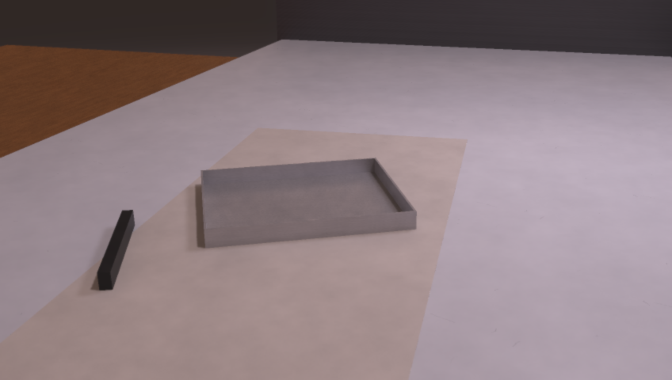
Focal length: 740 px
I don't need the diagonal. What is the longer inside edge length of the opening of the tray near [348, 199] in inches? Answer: 7.8 in
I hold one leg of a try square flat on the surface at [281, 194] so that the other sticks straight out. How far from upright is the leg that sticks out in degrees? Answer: 0°
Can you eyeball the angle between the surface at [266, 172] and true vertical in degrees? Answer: 0°
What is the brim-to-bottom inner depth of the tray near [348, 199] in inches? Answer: 0.7 in
